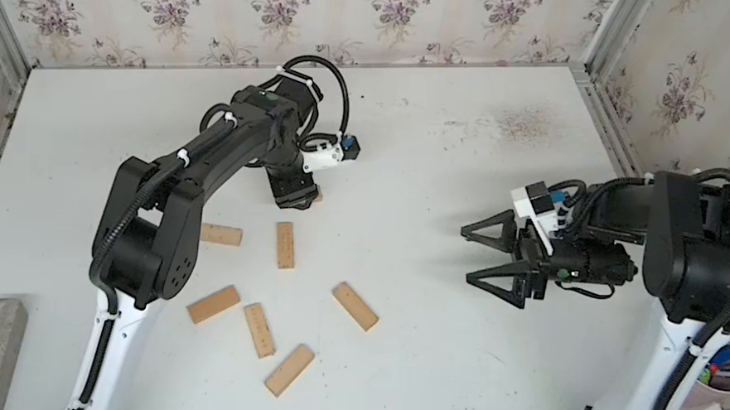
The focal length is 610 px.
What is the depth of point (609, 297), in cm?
77.3
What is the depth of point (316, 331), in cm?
88.5
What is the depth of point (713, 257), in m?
0.543
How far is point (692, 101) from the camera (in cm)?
101.9
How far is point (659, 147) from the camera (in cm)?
110.4
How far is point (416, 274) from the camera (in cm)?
94.8
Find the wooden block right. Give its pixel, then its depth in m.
(353, 302), 0.913 m
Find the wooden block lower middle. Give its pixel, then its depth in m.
(262, 337), 0.873 m
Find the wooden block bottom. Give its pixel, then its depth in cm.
(280, 379), 83.7 cm
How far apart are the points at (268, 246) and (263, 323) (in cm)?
12.8
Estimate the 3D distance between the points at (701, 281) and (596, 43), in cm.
80.8
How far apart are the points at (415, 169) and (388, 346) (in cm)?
32.6
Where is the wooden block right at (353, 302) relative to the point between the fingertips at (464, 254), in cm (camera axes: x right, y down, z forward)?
-14.8, 8.7, 6.8
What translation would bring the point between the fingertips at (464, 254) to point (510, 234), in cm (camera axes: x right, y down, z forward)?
7.6, -2.2, 3.3
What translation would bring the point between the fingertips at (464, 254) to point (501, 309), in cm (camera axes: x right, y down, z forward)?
3.4, 6.1, -5.2
